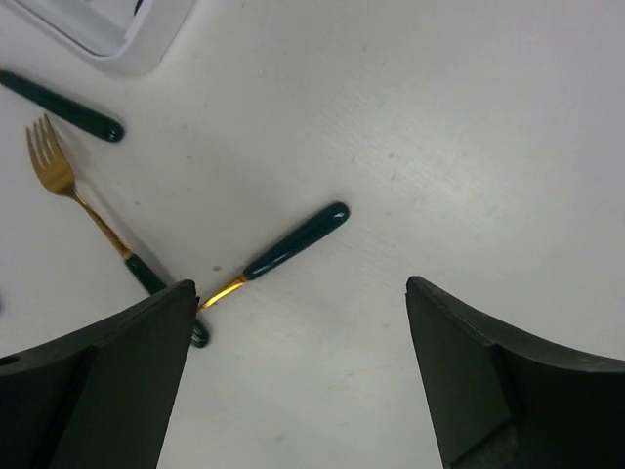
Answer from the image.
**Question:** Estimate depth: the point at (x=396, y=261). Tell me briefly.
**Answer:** It's about 10.8 inches away.

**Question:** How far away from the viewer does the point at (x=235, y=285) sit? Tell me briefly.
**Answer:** Roughly 10.6 inches.

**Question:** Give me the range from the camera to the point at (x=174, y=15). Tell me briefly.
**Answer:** Around 9.1 inches.

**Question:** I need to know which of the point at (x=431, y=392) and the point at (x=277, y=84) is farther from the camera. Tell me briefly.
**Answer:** That's the point at (x=277, y=84).

